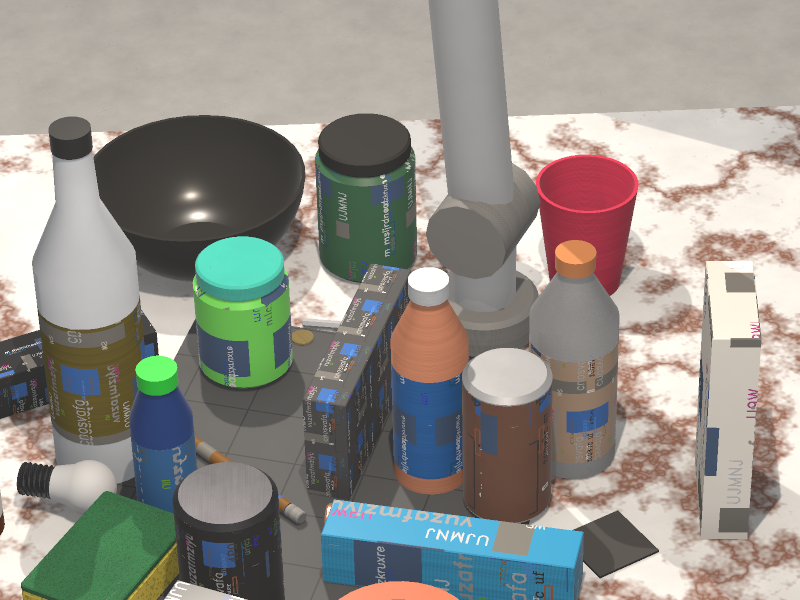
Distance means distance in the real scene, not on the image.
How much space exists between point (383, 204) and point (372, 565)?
0.375 meters

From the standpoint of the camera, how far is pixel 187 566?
1983mm

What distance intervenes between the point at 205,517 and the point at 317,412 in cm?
16.7

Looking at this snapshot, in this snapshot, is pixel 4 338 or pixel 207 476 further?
pixel 4 338

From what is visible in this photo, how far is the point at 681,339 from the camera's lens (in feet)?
7.490

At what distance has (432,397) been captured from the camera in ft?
6.816

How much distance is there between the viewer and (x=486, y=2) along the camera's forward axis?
6.884 ft

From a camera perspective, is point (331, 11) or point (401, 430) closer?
point (401, 430)

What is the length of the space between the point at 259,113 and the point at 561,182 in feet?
4.539

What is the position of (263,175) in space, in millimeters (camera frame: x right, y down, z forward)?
(-117, -106, 2414)

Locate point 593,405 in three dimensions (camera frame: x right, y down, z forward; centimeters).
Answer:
(14.4, 7.9, 210.6)

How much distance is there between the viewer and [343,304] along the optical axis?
2330mm

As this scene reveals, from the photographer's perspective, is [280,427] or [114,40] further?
[114,40]

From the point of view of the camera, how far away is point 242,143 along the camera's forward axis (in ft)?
7.940

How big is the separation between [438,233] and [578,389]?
196 millimetres

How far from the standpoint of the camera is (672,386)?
2235 mm

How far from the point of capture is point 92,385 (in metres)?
2.092
